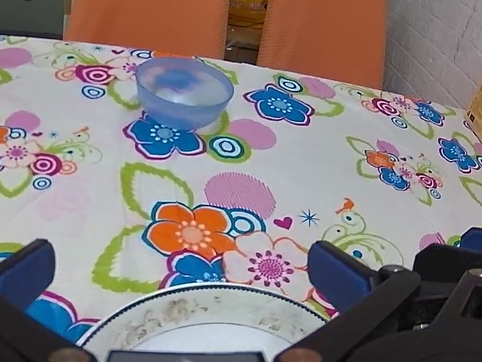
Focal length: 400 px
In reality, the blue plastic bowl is 9.8 cm wide.
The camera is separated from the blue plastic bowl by 43.6 cm.
